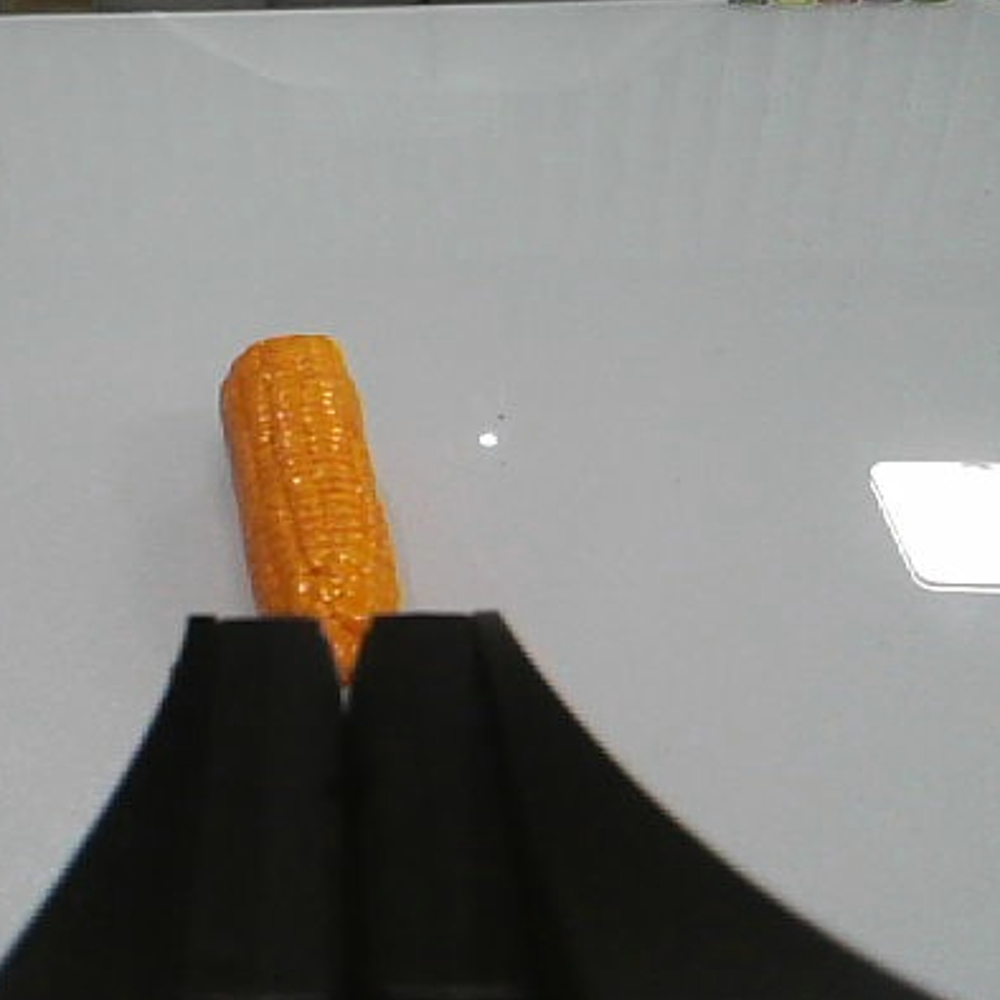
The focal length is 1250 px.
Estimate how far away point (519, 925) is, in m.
0.080
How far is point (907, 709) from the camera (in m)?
0.315
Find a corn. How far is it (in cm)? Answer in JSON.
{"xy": [321, 559], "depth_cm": 31.7}
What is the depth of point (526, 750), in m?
0.091
